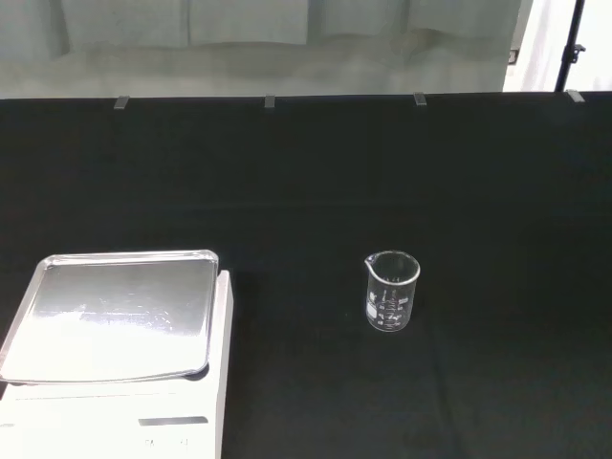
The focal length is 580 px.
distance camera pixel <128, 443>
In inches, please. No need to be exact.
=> 19 in.
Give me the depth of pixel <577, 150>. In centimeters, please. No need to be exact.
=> Somewhere near 92 cm.
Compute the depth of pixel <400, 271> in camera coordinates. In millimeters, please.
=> It's roughly 636 mm from the lens.
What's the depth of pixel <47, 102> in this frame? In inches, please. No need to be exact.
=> It's about 41 in away.
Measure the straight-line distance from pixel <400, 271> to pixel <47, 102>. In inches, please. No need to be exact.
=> Best guess: 29 in.
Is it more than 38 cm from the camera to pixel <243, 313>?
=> yes
